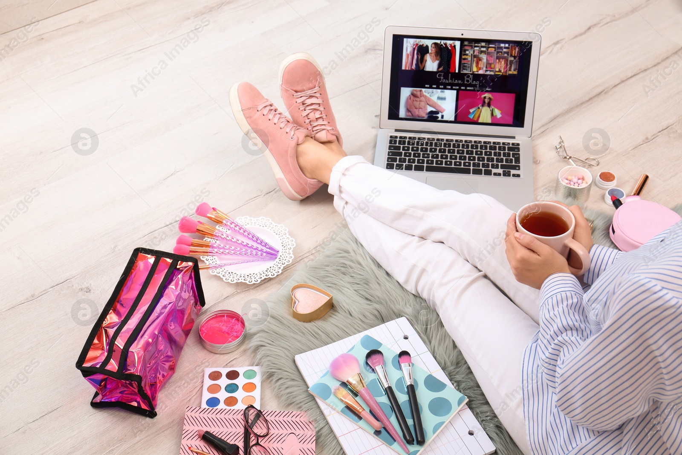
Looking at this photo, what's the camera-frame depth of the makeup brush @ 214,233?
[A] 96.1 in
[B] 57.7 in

B

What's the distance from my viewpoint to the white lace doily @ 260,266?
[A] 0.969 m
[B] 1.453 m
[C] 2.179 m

B

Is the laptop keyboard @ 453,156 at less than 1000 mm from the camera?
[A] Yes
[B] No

B

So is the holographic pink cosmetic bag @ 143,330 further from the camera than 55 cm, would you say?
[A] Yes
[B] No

A

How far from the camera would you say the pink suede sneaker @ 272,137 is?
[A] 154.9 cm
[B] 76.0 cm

A

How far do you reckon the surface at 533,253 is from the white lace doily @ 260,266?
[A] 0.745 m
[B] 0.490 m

B

